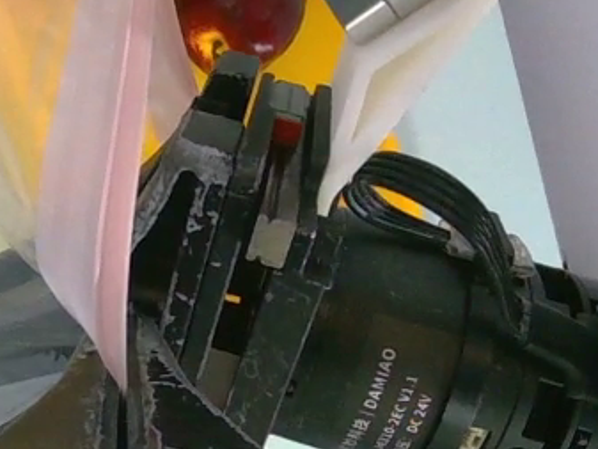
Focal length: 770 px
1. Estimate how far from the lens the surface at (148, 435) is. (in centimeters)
8.8 centimeters
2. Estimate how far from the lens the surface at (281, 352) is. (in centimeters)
15.0 centimeters
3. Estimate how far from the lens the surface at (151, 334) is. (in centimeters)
13.5 centimeters
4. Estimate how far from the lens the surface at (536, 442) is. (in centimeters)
16.7 centimeters
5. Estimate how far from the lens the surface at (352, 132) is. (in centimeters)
14.9 centimeters
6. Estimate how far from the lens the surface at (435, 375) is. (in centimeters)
16.5 centimeters
